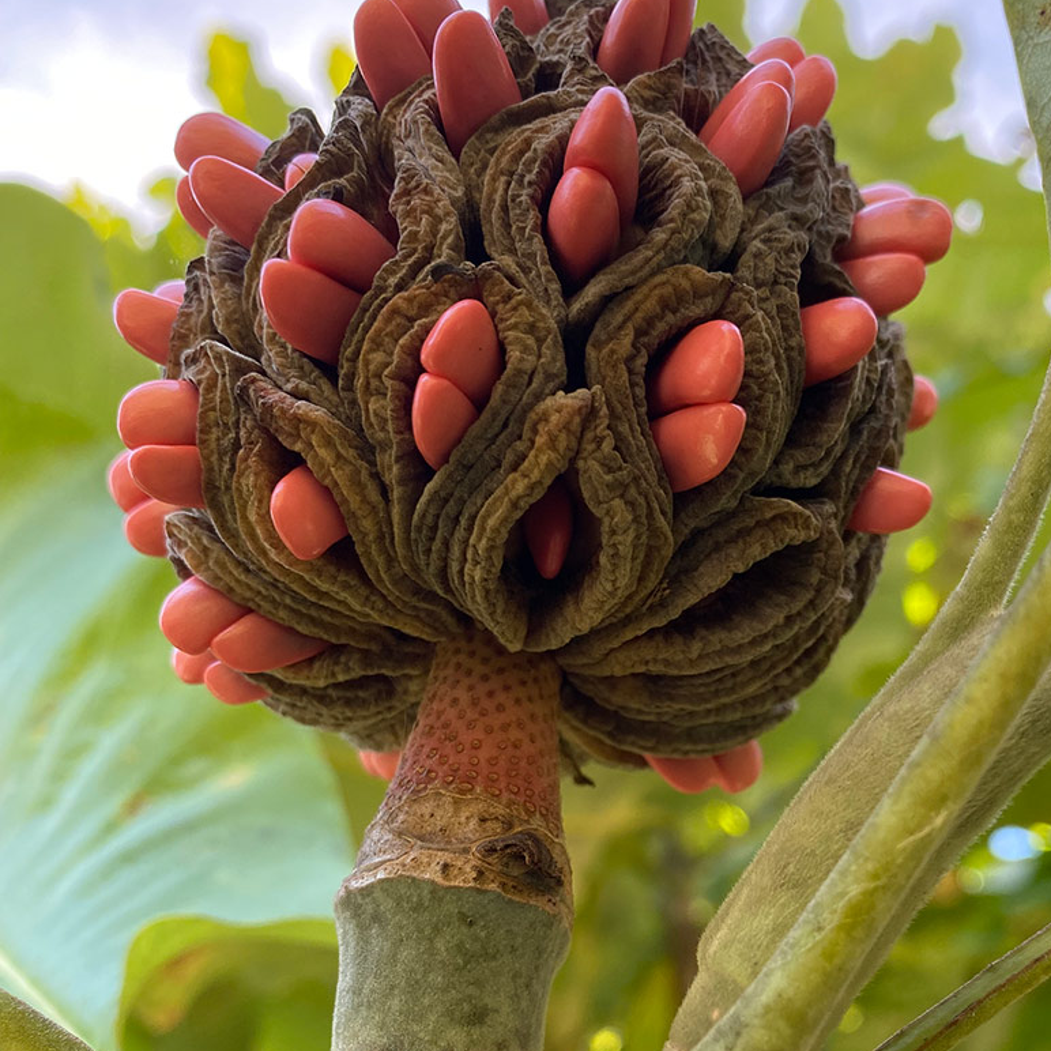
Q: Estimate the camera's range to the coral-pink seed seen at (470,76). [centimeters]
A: Around 20.1 cm.
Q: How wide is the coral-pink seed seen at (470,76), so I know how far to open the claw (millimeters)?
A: 7 mm
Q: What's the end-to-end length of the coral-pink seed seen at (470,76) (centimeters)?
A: 1.3 cm end to end.
